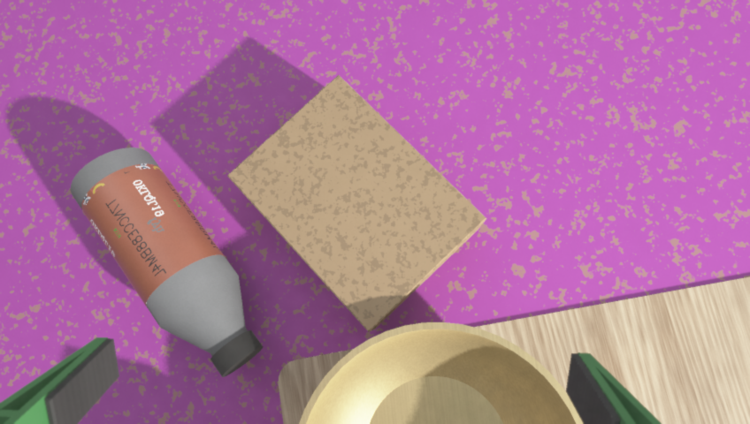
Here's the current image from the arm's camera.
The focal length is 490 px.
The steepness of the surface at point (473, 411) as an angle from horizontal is 0°.
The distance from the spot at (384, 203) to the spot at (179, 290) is 134 mm.
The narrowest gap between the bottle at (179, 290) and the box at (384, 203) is 36 mm.
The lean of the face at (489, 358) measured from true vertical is 35°.
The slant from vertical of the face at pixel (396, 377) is 51°.
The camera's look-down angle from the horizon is 78°.
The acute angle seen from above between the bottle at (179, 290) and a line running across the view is 51°.
